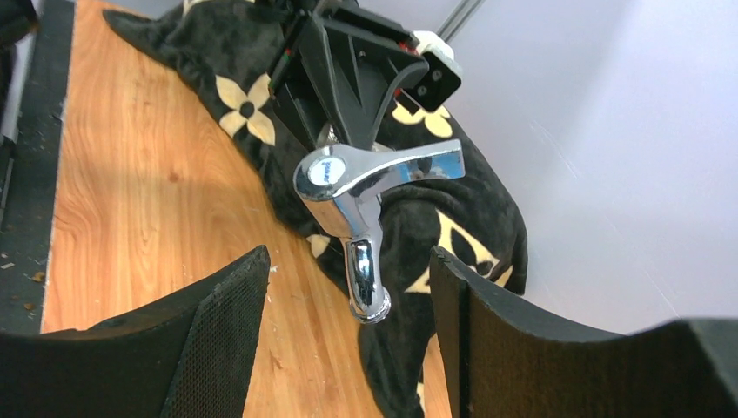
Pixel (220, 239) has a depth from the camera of 462mm.
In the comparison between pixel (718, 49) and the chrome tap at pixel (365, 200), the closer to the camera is the chrome tap at pixel (365, 200).
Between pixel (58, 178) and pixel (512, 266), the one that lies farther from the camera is pixel (512, 266).
